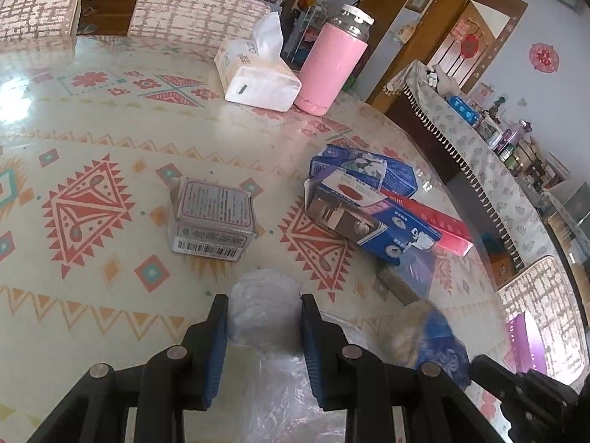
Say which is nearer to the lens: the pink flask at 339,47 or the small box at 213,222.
small box

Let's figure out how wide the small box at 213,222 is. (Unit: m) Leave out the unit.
0.050

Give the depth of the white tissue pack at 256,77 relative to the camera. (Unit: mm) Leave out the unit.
283

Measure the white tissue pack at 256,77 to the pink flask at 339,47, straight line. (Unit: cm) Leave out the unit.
12.8

